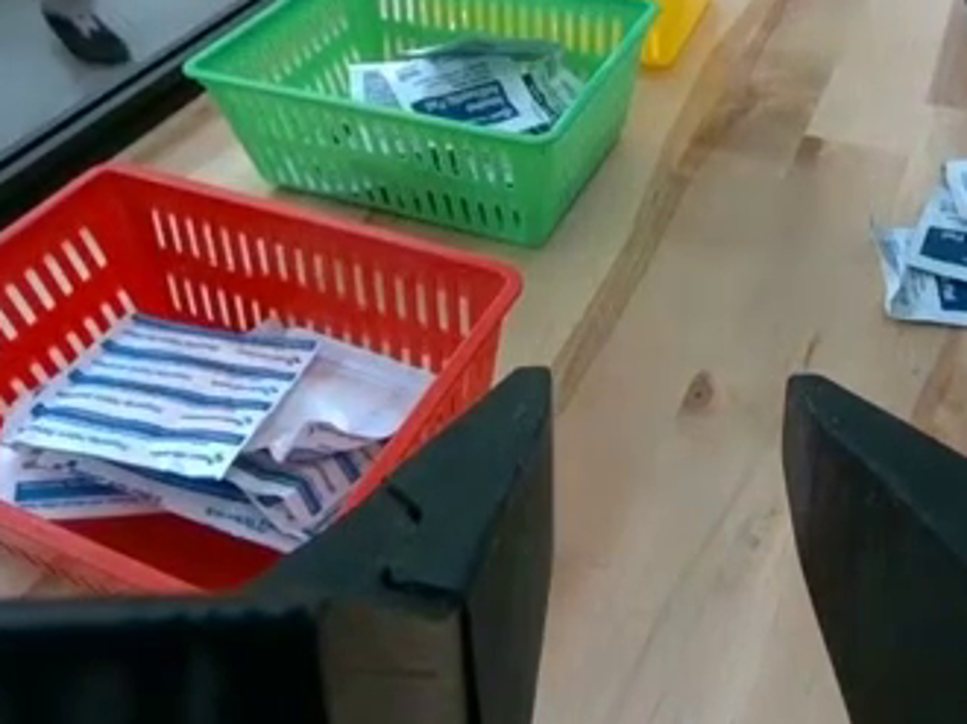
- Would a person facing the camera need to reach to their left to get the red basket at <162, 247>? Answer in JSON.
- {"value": "no"}
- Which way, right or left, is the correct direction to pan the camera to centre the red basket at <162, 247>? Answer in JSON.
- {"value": "left"}
